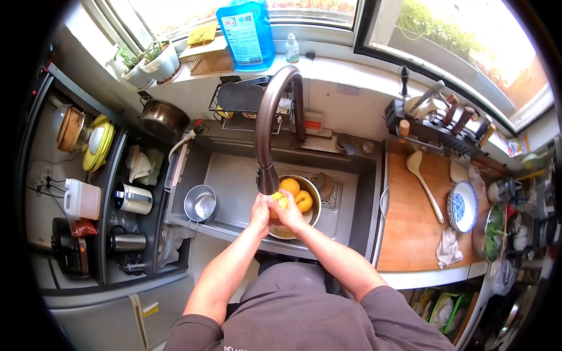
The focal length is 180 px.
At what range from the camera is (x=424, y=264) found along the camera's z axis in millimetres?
469

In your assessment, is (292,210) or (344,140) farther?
(344,140)

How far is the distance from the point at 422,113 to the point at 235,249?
1.751 feet

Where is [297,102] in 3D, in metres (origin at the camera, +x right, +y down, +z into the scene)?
(0.015, -0.190, 0.417)

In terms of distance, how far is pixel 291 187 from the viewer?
2.165ft

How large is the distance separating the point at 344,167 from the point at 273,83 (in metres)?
0.627

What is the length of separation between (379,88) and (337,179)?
47.6 centimetres

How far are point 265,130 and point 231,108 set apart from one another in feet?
0.774

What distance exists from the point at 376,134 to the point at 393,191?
21.0 centimetres

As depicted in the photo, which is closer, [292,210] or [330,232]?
[292,210]

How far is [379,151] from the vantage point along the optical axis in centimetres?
60.8

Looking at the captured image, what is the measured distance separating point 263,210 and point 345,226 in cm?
43.0

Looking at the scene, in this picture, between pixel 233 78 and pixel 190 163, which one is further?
pixel 190 163

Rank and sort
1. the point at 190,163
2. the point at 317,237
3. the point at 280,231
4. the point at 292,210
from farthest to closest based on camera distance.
the point at 190,163, the point at 280,231, the point at 292,210, the point at 317,237

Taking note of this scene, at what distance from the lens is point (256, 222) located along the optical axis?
445mm

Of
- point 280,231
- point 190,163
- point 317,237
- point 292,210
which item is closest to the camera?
point 317,237

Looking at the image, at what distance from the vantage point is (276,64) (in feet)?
1.351

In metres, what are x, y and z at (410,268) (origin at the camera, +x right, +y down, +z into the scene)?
(0.415, 0.311, 0.474)

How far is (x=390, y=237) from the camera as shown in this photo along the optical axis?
50.8cm

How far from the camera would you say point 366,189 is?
75.9cm

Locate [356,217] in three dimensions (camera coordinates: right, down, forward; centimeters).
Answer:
(28.4, 16.8, 74.0)

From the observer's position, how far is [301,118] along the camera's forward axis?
0.491 m

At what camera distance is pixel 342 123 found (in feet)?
1.833
